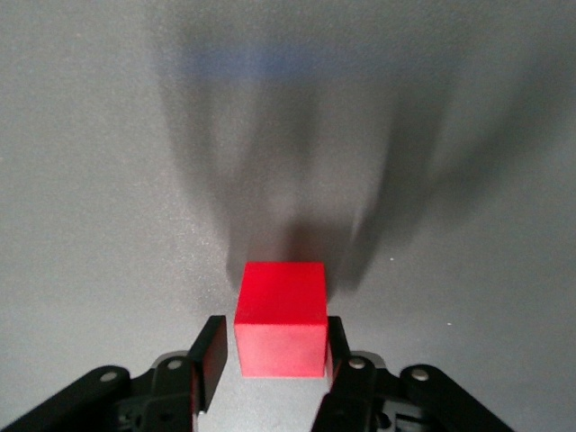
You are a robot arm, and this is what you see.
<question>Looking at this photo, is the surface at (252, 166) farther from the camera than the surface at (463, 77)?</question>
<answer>yep</answer>
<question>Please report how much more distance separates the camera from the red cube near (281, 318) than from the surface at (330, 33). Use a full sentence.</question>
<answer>The depth of the red cube near (281, 318) exceeds that of the surface at (330, 33) by 26 millimetres.</answer>
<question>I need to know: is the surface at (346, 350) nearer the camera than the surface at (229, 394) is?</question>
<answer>yep</answer>
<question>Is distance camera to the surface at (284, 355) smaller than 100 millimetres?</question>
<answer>nope</answer>
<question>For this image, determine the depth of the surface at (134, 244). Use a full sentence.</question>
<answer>The camera is separated from the surface at (134, 244) by 156 millimetres.</answer>
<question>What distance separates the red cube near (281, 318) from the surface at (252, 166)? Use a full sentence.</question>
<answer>The distance separating the red cube near (281, 318) and the surface at (252, 166) is roughly 59 millimetres.</answer>
